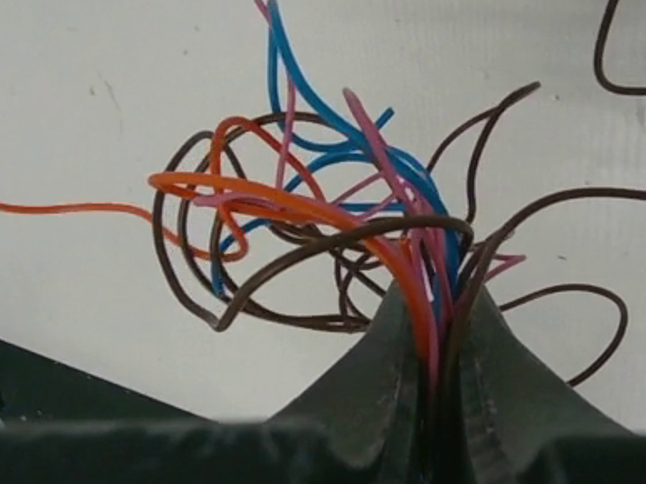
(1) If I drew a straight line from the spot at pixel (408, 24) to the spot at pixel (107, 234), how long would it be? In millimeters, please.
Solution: 280mm
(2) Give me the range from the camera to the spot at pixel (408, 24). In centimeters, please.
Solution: 29cm
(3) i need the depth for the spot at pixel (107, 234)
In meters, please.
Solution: 0.50m
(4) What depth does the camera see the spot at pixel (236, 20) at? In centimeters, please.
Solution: 35cm
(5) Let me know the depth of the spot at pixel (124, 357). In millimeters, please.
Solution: 560mm
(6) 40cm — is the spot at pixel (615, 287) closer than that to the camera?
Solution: yep
